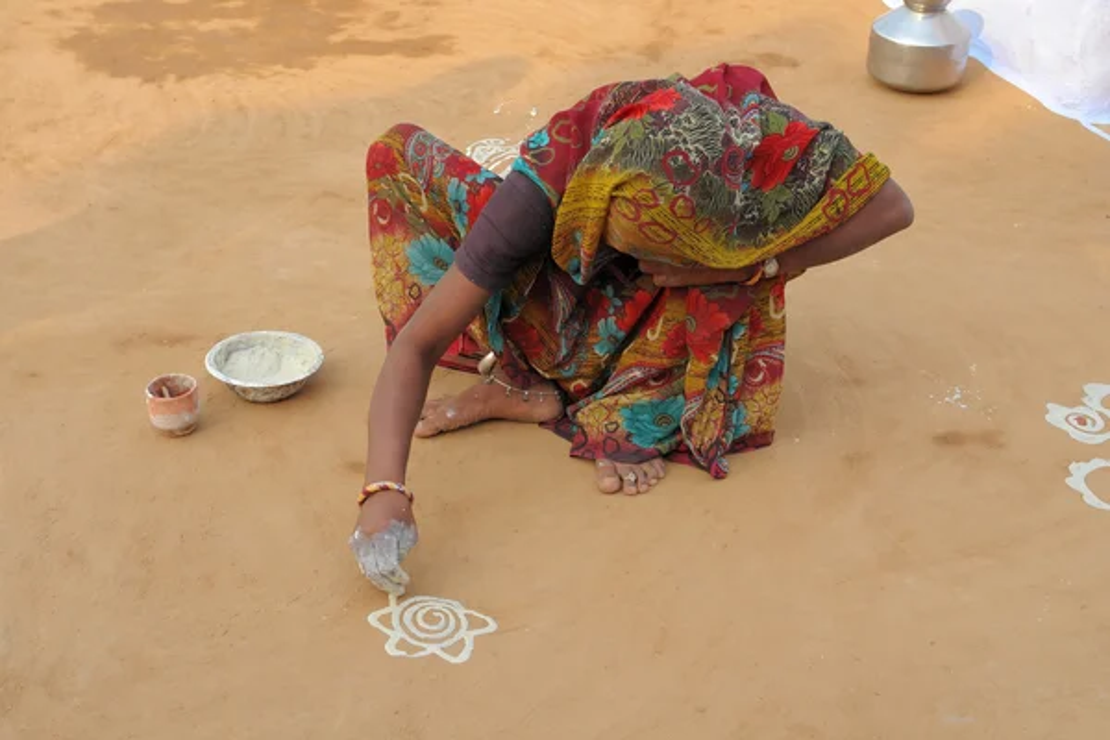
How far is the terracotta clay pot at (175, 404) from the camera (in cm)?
284.4
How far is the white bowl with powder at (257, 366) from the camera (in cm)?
309.2
